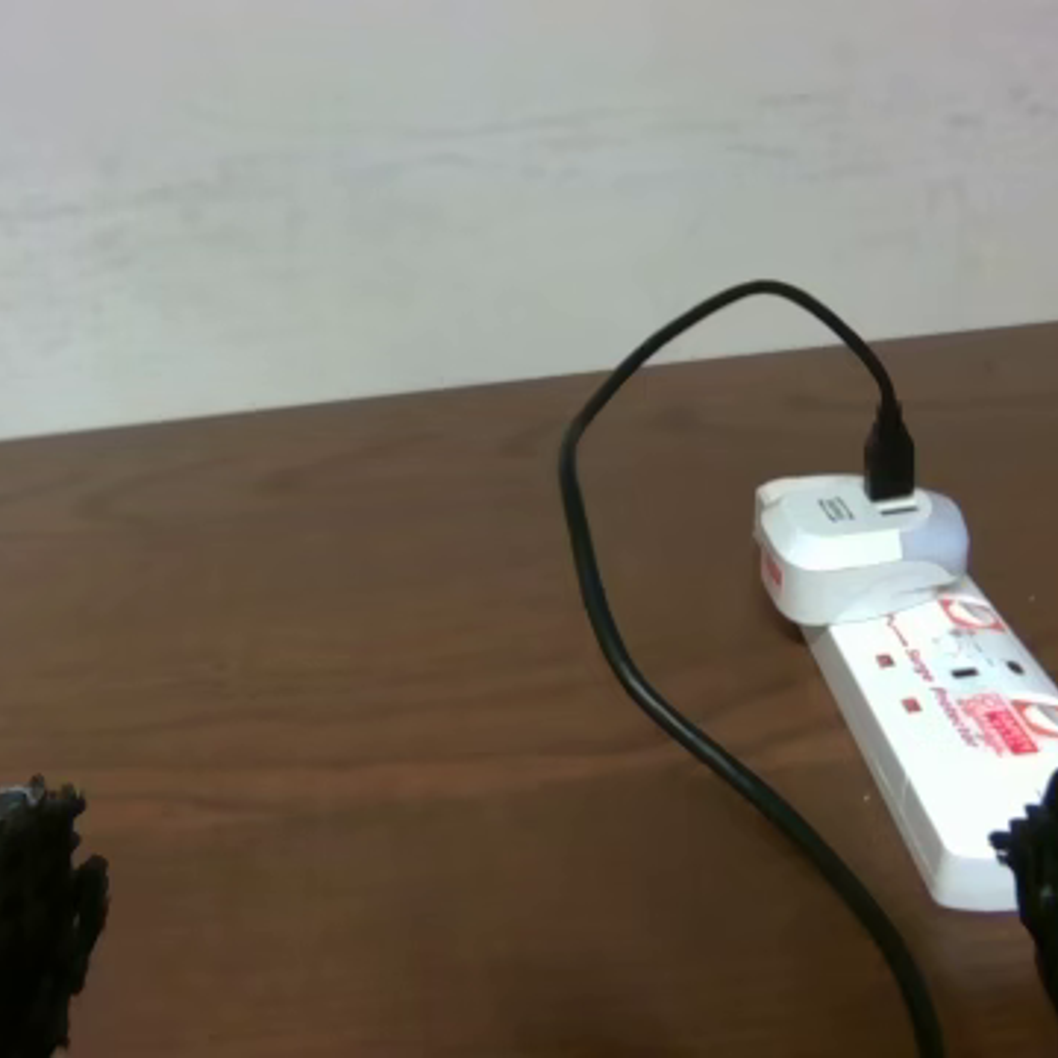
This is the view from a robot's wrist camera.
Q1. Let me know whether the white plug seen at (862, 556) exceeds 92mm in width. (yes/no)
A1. No.

